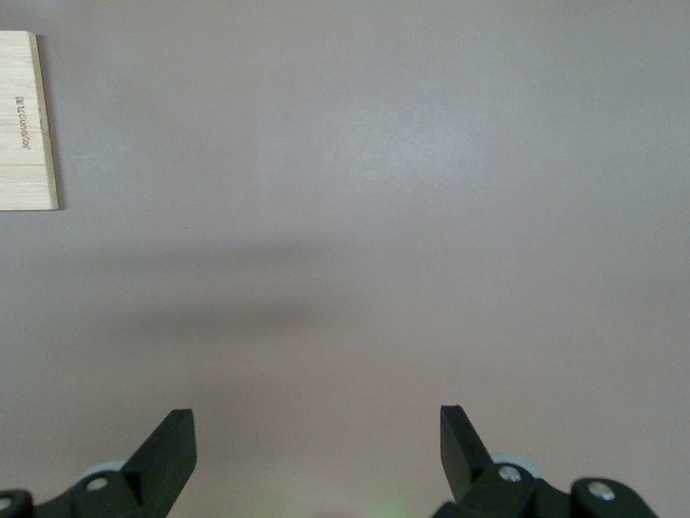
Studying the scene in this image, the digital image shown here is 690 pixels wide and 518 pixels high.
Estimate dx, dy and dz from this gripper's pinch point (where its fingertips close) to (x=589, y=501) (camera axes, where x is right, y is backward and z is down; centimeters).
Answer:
(6.5, 7.1, -0.6)

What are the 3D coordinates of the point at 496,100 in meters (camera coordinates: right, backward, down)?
(0.215, -0.598, -0.230)

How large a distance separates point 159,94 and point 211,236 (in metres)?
0.213

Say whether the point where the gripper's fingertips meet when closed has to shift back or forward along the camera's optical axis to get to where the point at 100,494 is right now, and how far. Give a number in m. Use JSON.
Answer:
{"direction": "back", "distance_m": 0.065}

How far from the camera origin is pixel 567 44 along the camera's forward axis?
0.587 meters

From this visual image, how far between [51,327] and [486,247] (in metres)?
0.685

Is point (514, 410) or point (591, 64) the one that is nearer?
point (591, 64)

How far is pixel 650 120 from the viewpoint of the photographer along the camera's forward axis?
0.607m

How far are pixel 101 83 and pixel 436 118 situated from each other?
477 millimetres

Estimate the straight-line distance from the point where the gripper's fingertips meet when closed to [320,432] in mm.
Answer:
566

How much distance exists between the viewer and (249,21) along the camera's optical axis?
57.3cm

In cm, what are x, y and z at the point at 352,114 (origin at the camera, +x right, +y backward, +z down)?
(0.6, -59.8, -20.9)

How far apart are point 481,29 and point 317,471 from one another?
2.384ft

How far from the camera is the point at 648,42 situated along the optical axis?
58.8 centimetres

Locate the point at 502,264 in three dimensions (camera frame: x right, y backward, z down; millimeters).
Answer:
(239, -641, 7)

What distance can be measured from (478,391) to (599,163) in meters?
0.397

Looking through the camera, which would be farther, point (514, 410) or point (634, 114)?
point (514, 410)

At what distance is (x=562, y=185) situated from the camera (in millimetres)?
621

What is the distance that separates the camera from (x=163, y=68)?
0.582 meters

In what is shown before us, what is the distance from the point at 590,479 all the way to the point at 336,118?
56.5cm

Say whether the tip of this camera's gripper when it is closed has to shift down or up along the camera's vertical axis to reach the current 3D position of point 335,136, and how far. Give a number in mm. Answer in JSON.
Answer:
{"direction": "up", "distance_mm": 239}

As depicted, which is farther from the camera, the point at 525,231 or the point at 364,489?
the point at 364,489

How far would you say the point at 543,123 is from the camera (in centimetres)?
60.5

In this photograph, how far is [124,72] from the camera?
1.907ft

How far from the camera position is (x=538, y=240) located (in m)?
0.635
